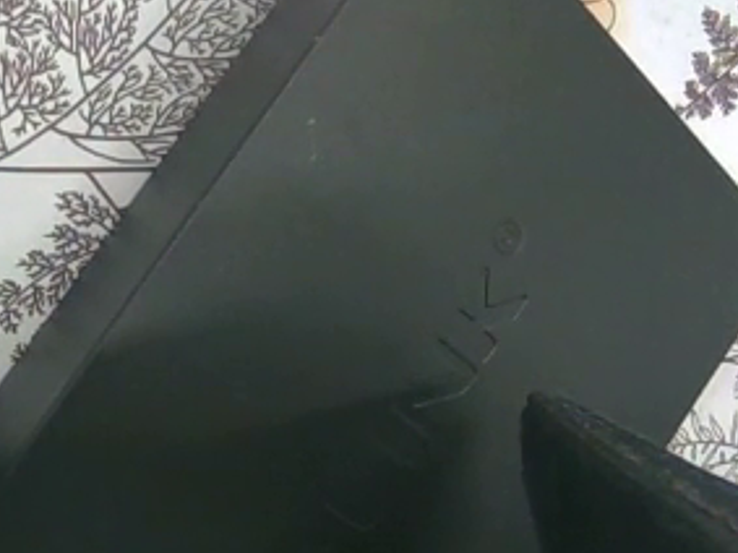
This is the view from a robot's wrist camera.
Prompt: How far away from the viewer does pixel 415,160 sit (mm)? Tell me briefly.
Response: Pixel 415,160 has a depth from the camera of 151 millimetres.

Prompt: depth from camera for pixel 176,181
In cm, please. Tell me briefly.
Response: Pixel 176,181 lies at roughly 14.5 centimetres from the camera.

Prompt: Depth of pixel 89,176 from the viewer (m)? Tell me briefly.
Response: The z-distance from the camera to pixel 89,176 is 0.153 metres.

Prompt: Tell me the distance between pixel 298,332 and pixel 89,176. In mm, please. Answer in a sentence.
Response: Measured in 3D, the distance from pixel 298,332 to pixel 89,176 is 41 millimetres.

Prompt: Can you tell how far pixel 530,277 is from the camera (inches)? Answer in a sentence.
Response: The estimated depth of pixel 530,277 from the camera is 6.5 inches.

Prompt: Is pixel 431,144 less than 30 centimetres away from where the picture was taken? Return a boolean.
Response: True

